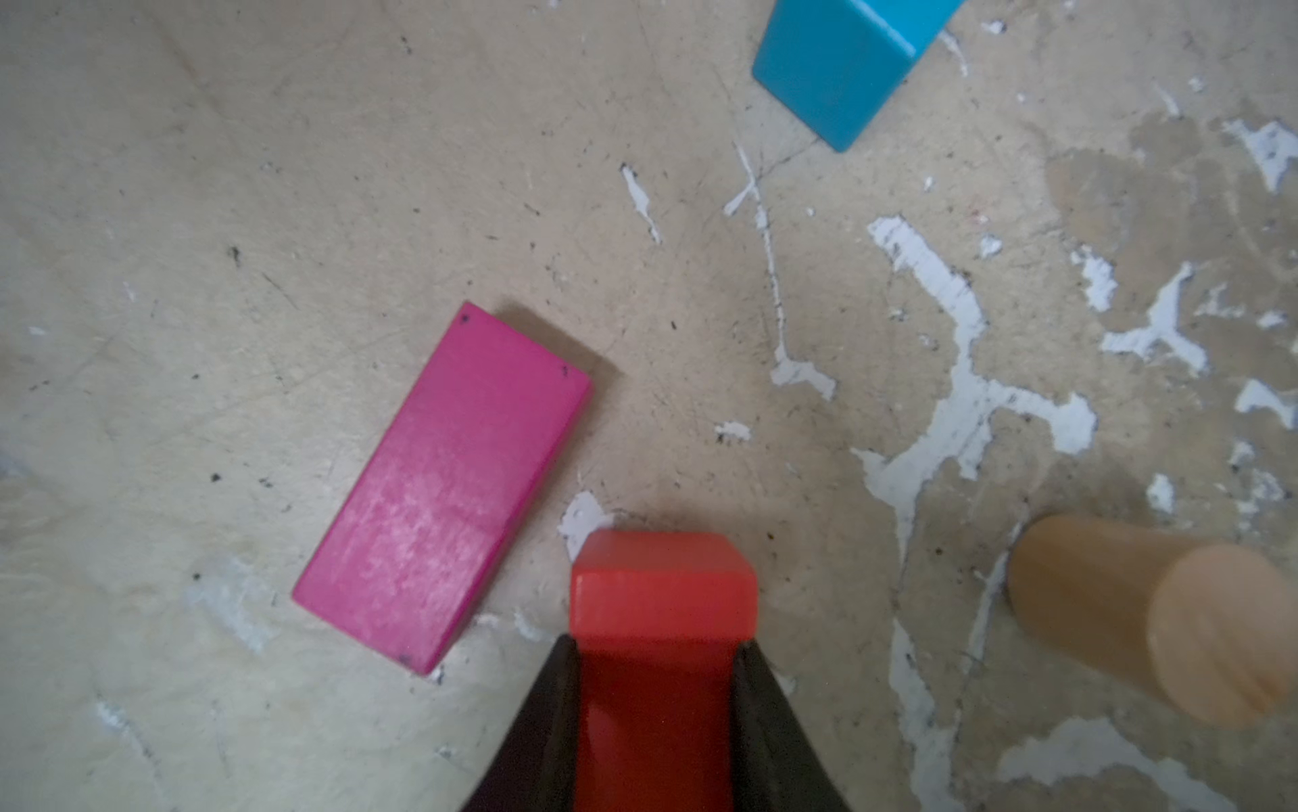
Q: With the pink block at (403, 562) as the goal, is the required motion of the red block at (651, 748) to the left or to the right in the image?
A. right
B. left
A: B.
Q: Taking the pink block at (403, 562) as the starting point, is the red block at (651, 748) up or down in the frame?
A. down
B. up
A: A.
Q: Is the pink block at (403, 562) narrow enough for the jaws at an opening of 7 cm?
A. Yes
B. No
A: A.
